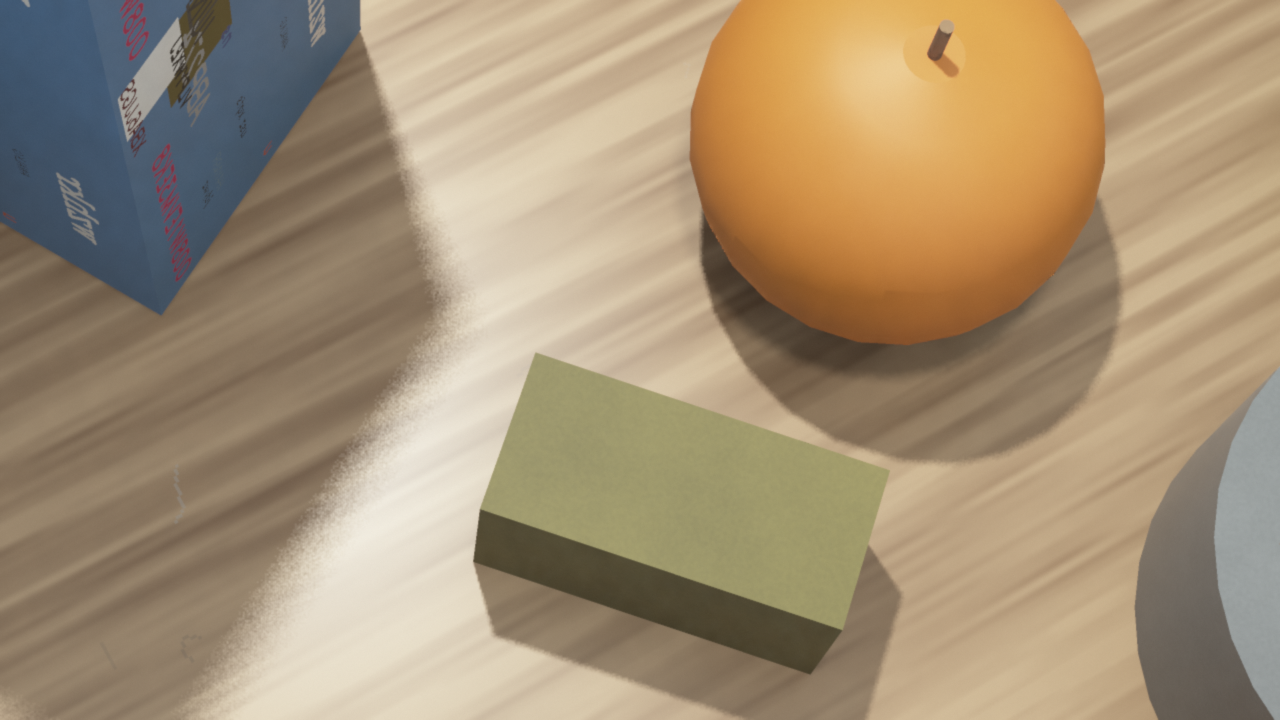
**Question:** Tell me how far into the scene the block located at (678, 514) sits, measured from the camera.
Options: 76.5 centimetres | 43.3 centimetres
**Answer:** 43.3 centimetres

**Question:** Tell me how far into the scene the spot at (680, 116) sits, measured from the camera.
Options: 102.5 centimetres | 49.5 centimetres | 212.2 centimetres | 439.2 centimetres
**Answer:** 49.5 centimetres

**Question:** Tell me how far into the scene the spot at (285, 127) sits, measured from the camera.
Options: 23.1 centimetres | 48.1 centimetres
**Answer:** 48.1 centimetres

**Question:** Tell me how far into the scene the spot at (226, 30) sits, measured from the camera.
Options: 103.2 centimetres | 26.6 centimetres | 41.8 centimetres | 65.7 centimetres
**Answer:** 41.8 centimetres

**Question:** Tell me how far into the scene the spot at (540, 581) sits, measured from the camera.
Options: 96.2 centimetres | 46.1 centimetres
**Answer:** 46.1 centimetres

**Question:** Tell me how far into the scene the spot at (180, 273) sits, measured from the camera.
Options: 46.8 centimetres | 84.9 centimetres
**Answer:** 46.8 centimetres

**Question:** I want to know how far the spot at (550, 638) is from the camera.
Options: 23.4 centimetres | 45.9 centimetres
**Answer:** 45.9 centimetres

